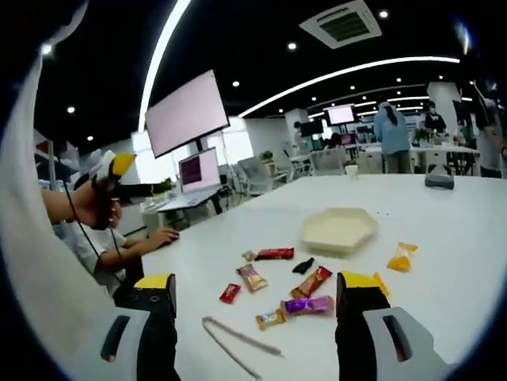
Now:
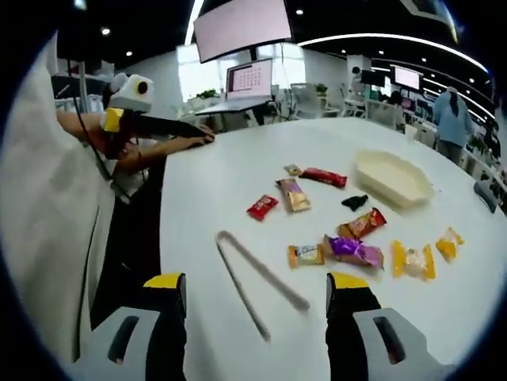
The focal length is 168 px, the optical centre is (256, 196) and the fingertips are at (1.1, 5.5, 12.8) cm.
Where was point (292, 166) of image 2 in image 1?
[248, 252]
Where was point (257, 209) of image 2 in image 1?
[227, 296]
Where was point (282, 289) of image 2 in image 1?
[259, 346]
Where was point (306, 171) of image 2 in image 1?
[260, 253]
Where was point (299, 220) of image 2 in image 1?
[259, 295]
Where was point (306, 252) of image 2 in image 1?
[268, 317]
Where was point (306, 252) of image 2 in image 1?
[269, 316]
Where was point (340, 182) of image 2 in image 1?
[288, 254]
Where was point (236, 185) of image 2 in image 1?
[206, 278]
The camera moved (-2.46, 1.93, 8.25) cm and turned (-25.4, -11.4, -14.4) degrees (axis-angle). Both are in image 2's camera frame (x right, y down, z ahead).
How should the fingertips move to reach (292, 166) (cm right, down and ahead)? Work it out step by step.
In image 1: (248, 252)
Lens distortion: too large to triangulate
Depth: about 35.2 cm
Right of the camera: about 7.7 cm
Down from the camera: about -6.6 cm
From the fingertips = (right, down, depth) - fingertips = (7.7, -6.6, 35.2) - (1.1, 5.5, 12.8) = (6.6, -12.1, 22.4) cm
Would closing now pinch that exact spot? no
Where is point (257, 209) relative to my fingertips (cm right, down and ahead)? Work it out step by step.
In image 1: (227, 296)
Lens distortion: too large to triangulate
Depth: about 24.5 cm
Right of the camera = (x - centre x) * depth / focal length = (257 - 256) * 24.5 / 168 = 0.1 cm
Down from the camera = (y - centre y) * depth / focal length = (209 - 196) * 24.5 / 168 = 1.9 cm
From the fingertips = (right, down, depth) - fingertips = (0.1, 1.9, 24.5) - (1.1, 5.5, 12.8) = (-1.0, -3.6, 11.7) cm
Would closing now pinch that exact spot? no
